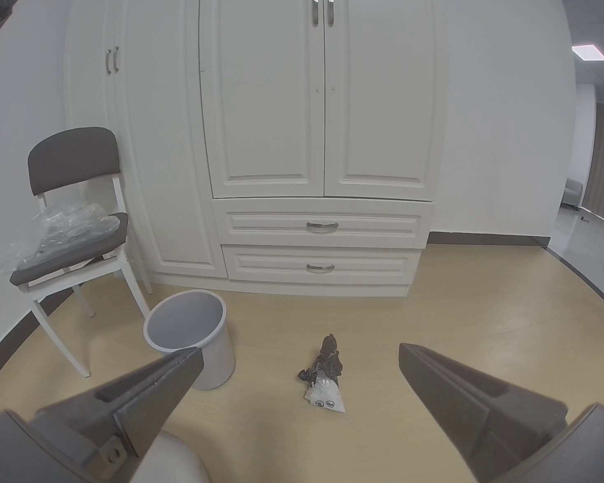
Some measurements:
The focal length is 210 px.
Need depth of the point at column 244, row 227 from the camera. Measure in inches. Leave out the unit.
30.4
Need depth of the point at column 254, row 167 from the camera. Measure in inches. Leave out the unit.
26.8
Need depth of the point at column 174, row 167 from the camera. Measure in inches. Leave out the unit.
27.2
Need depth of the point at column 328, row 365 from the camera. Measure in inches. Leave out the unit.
18.9
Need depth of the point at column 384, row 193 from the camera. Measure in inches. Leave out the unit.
27.1
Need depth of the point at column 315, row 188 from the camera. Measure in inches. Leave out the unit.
27.6
